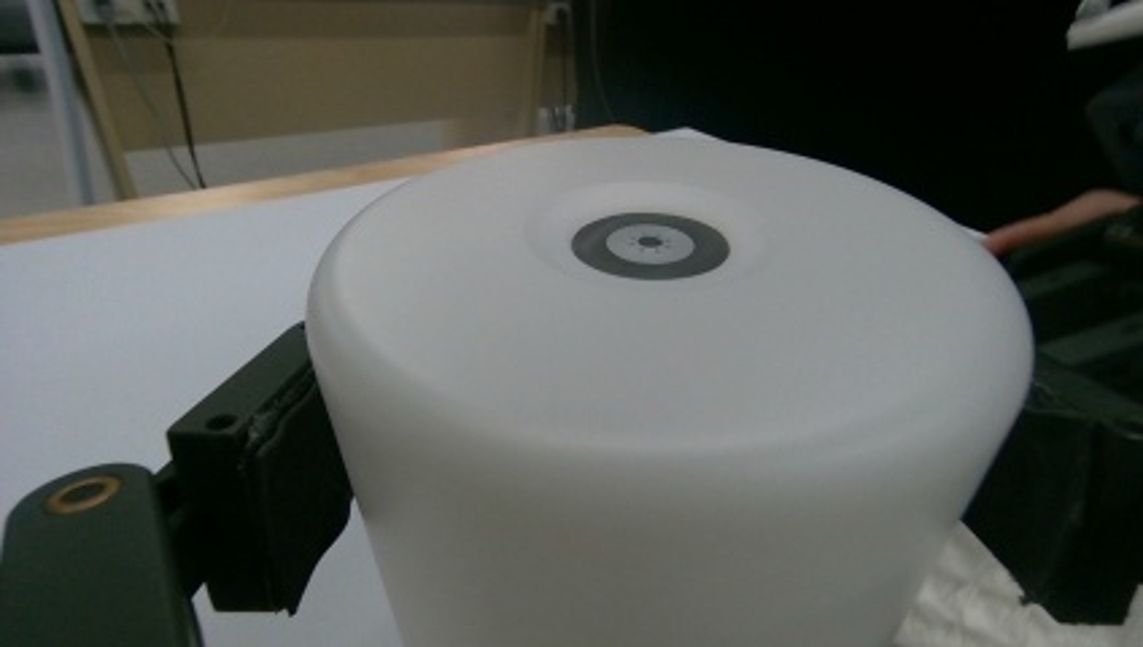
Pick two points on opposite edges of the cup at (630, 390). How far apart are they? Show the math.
Actual size ≈ 7.0 cm
Edge pixels: (322, 390), (1025, 390)
Apparent size = 1025 - 322 = 703 px
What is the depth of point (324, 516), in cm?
8.0
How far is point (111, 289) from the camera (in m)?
0.282
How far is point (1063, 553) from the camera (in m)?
0.069
